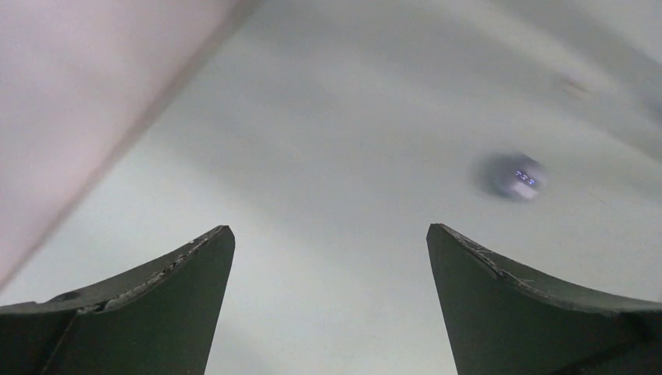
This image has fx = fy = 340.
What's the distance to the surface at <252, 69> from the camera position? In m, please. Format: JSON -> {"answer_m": 0.482}
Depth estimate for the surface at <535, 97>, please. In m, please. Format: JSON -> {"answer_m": 0.482}
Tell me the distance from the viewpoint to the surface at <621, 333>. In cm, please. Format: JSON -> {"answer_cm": 4.9}
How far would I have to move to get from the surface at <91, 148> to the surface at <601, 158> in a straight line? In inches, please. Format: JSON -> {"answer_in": 26.2}
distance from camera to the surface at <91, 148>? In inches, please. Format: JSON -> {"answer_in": 15.6}
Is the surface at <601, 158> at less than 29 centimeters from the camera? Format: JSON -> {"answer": false}
